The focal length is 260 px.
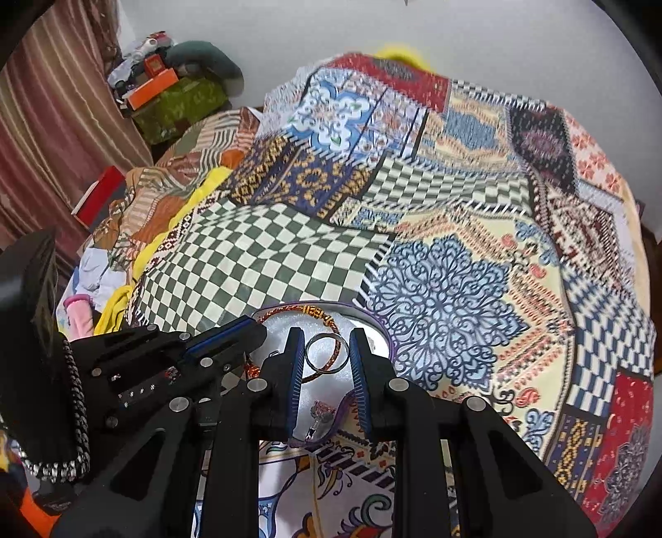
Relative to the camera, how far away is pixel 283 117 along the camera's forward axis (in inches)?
14.60

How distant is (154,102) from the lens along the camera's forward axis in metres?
0.875

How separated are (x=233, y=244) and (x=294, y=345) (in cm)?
16.4

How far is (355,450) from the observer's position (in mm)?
136

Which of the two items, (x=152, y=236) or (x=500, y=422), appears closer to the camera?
(x=500, y=422)

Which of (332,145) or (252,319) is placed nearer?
(252,319)

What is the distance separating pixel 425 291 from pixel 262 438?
152mm

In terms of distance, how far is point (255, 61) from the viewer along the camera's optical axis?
1004 mm

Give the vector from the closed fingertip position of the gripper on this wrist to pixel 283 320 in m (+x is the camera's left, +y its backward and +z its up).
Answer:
(0.029, -0.049, 0.003)

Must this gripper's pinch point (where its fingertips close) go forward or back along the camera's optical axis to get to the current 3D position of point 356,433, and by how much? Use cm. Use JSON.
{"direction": "forward", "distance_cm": 1.9}

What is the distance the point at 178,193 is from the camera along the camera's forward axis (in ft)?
2.081

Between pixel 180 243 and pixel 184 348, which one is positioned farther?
pixel 180 243

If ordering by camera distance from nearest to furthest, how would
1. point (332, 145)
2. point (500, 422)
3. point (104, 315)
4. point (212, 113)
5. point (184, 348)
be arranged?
point (500, 422), point (184, 348), point (332, 145), point (104, 315), point (212, 113)

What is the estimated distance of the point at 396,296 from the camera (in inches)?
7.30

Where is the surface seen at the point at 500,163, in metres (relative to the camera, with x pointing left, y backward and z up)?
(-0.260, -0.281, 0.161)

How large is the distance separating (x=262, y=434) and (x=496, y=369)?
14.6cm

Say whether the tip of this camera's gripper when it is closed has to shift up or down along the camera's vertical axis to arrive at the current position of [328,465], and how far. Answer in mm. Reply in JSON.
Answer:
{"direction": "down", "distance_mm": 87}

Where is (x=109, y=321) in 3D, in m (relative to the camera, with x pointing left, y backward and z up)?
(0.462, -0.403, -0.104)

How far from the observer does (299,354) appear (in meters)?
0.101

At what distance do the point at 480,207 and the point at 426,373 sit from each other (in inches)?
6.74

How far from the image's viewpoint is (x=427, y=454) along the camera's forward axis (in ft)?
0.158

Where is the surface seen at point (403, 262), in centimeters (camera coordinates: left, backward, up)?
(-6.3, -19.3, 0.8)

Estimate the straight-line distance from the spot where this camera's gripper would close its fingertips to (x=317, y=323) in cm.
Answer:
4.5

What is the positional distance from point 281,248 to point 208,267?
0.241ft

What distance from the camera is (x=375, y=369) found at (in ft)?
0.283

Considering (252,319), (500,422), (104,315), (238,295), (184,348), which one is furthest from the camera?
(104,315)

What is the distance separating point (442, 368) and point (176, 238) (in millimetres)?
355
